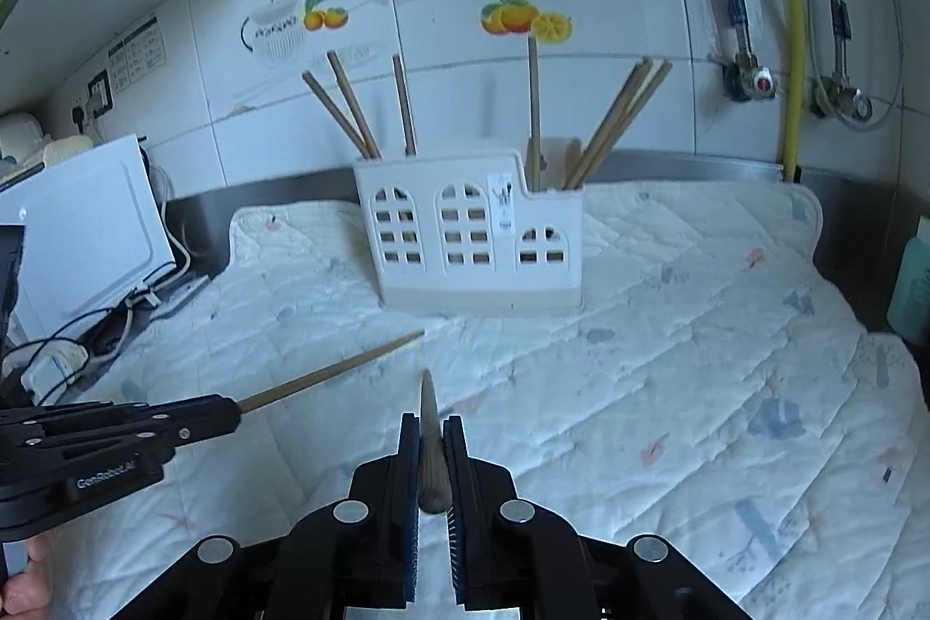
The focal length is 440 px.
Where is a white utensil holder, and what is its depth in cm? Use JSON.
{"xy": [459, 235], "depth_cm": 35.5}
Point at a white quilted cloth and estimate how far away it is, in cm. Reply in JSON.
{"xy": [714, 404], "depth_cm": 23.6}
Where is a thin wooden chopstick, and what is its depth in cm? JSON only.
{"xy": [314, 85], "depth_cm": 30.5}
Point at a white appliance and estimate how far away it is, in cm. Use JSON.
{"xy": [98, 244], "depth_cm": 50.0}
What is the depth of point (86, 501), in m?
0.104
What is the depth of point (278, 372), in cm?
34.8
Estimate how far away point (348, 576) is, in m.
0.066
